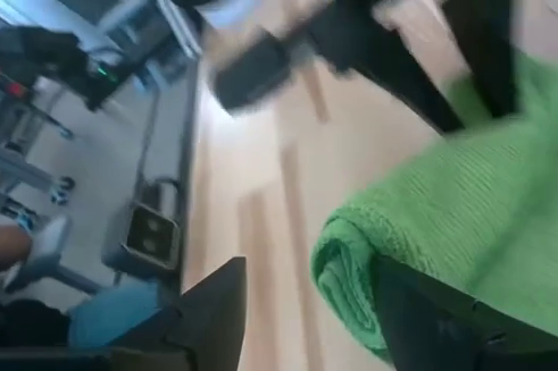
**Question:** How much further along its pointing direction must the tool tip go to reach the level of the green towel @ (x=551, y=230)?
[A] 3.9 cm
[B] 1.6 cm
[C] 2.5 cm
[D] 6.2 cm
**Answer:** A

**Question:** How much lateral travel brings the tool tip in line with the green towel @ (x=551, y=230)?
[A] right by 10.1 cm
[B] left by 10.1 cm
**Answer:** A

